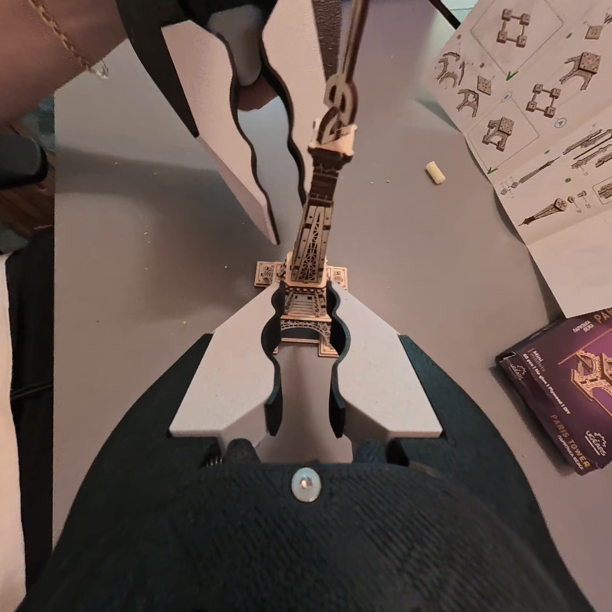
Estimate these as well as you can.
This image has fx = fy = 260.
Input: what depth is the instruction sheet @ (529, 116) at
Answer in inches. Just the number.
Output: 10.5
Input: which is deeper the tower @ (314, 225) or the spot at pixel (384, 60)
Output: spot at pixel (384, 60)
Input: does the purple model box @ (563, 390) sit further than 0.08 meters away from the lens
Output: yes
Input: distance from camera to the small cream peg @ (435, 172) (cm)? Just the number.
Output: 28.8
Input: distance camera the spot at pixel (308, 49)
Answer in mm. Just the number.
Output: 118
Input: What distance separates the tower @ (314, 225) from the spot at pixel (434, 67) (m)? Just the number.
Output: 0.356
